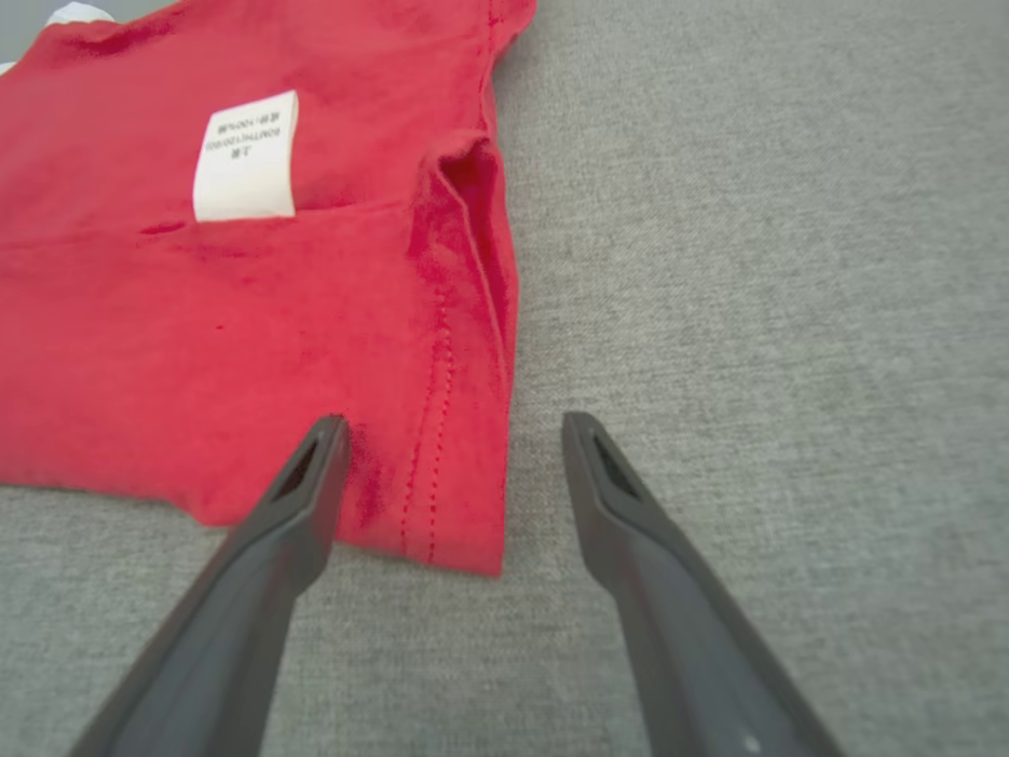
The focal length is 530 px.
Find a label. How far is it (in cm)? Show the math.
Location: (247, 156)
Opposite edges: (243, 218), (247, 103)
Size in the image = √((247 − 243)² + (218 − 103)²) = 115 px
Actual size ≈ 3.1 cm
Depth = focal length × actual size ÷ size in the image = 530 × 3.1 ÷ 115 = 14.3 cm
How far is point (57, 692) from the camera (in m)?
0.105
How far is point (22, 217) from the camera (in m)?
0.179
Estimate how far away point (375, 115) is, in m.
0.169
